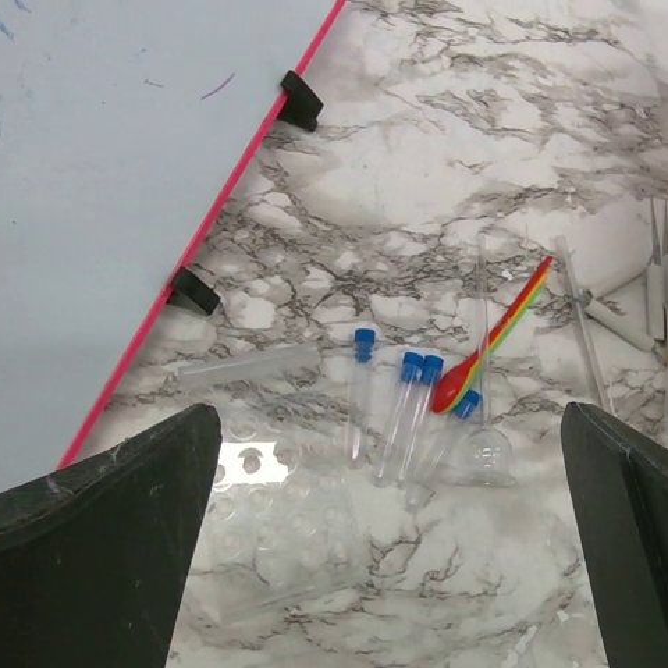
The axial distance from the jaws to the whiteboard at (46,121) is 17.8 cm.
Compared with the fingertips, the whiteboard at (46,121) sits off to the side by 16.8 cm left.
